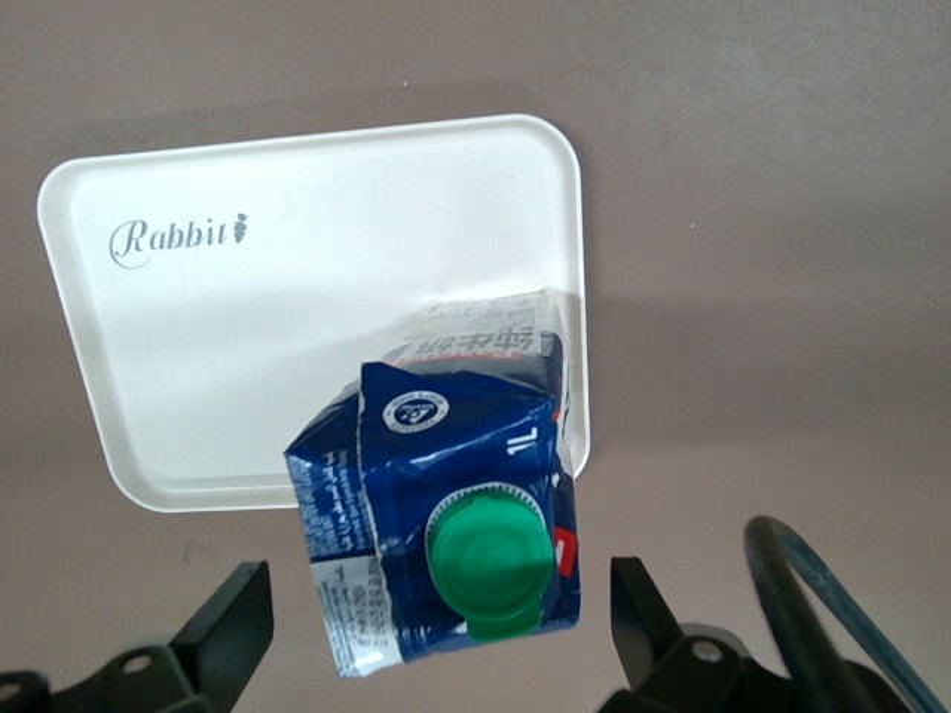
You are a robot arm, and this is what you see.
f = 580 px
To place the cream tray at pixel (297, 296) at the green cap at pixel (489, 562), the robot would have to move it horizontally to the right in the image.
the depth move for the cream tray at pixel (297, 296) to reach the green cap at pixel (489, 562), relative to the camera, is closer
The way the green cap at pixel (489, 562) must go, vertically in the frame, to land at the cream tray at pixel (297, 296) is up.
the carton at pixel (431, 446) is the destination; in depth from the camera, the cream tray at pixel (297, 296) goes closer
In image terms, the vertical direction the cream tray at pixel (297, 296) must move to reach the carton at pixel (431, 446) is down.
